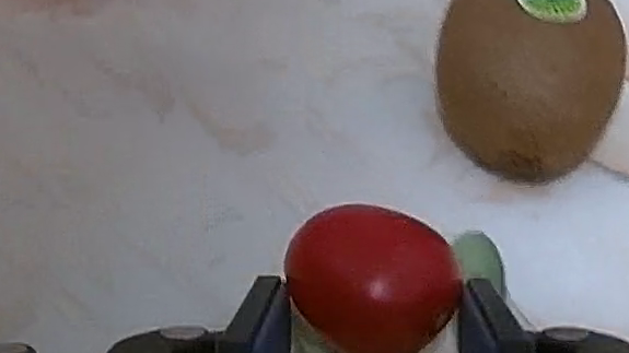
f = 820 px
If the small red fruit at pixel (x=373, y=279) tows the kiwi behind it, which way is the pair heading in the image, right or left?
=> left
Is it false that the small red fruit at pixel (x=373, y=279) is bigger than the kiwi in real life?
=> yes
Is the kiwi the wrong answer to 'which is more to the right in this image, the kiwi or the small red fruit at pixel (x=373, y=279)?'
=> no
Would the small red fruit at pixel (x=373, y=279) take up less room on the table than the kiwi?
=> yes
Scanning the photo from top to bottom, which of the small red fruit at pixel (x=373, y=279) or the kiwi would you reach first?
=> the kiwi
